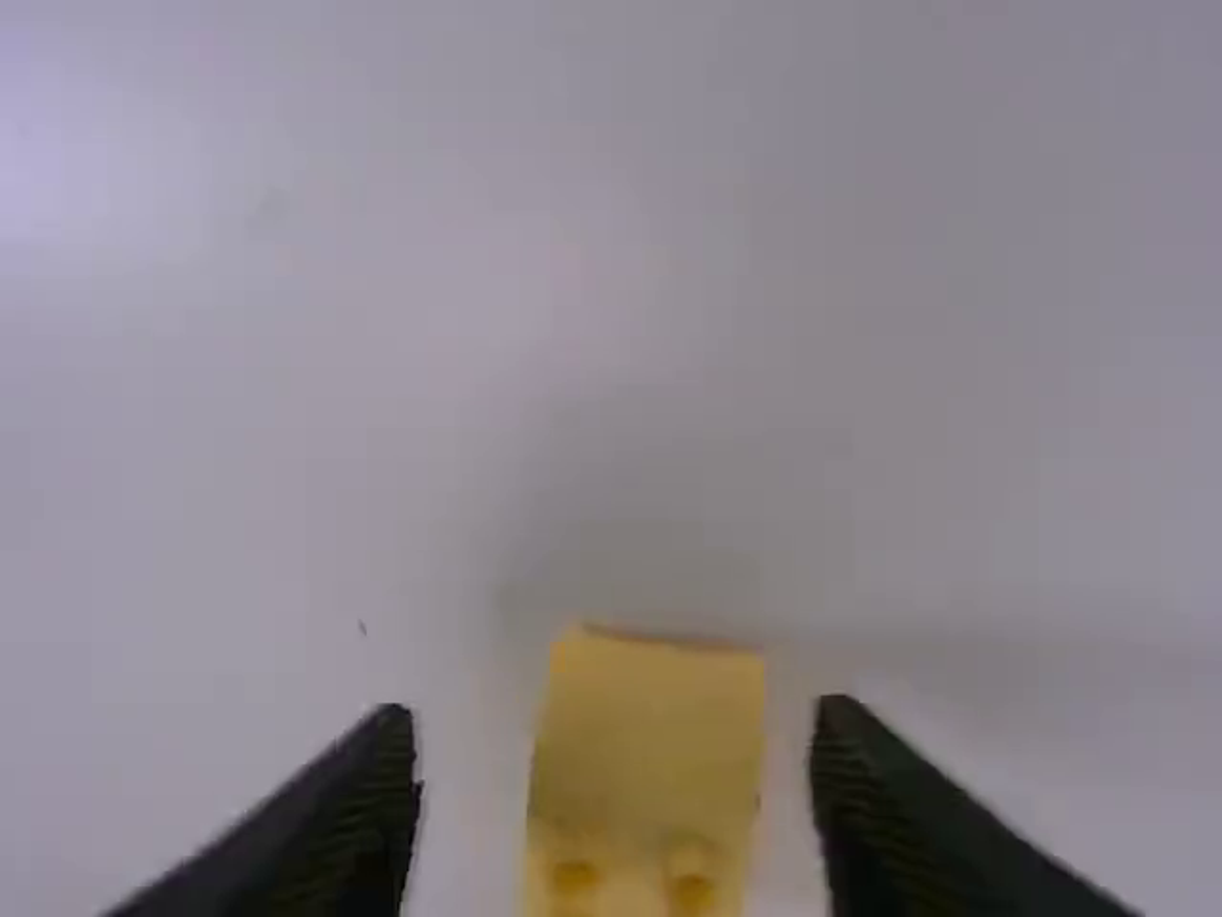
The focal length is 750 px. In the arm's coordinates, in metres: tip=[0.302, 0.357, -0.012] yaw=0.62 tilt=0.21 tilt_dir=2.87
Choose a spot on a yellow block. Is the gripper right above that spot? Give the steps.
Yellow block: at (650, 747)
Where the gripper would land: (621, 728)
Gap right in the picture ≈ 0.003 m
Gap up in the picture ≈ -0.002 m
Picture right, in the arm's axes = (cos(yaw), sin(yaw)) = (cos(0.62), sin(0.62)) = (0.814, 0.581)
Picture up, in the arm's axes = (-sin(yaw), cos(yaw)) = (-0.581, 0.814)
Move = gap right × picture right + gap up × picture up = 0.003 × (0.814, 0.581) + (-0.002) × (-0.581, 0.814) = (0.004, 0.000) m
Target = tip + move = (0.302, 0.357) + (0.004, 0.000) = (0.306, 0.357) m
Length of the move = √(0.004² + 0.000²) = 0.004 m
Lined up (within 0.02 m)? 0.004 < 0.02, so yes
